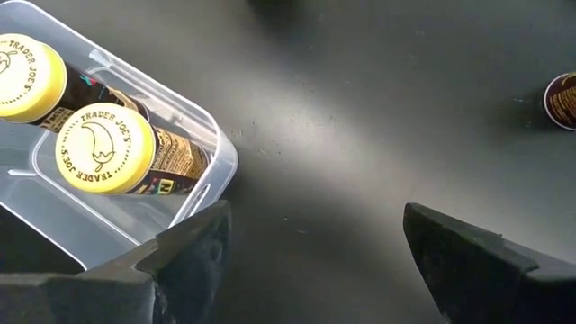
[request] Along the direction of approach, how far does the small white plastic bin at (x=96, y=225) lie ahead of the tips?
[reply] About 124mm
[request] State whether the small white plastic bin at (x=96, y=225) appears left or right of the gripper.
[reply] Left
